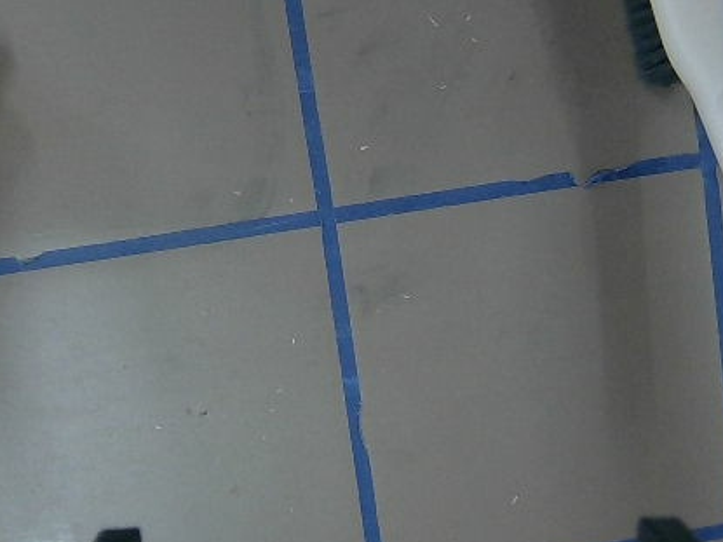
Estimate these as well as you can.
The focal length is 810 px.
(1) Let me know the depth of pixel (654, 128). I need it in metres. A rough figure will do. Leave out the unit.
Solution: 0.50
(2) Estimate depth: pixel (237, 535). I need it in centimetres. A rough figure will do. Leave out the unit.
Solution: 51
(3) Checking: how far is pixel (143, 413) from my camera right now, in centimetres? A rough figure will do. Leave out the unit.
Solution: 50
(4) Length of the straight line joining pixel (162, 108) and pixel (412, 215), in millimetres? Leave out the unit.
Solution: 163
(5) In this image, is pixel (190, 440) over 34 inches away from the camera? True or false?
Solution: False.
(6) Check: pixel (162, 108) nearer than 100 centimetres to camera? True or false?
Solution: True.
